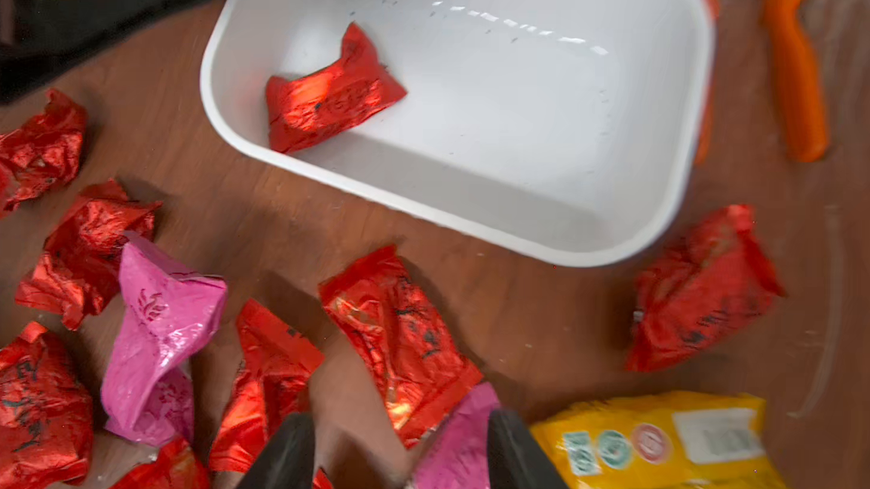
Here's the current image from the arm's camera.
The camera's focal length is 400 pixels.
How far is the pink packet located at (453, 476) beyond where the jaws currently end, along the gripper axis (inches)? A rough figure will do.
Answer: 2 inches.
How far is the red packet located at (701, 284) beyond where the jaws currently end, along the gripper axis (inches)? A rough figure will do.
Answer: 4 inches.
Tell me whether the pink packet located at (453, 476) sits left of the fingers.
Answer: No.
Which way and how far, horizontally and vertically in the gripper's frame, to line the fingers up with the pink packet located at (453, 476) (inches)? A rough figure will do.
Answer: 1 inch to the right, then 4 inches down.
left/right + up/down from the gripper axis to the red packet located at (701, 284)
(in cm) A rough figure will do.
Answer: Move the gripper 15 centimeters to the right and 4 centimeters down.
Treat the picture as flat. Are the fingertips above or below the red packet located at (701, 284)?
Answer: In the picture, the fingertips are below the red packet located at (701, 284).
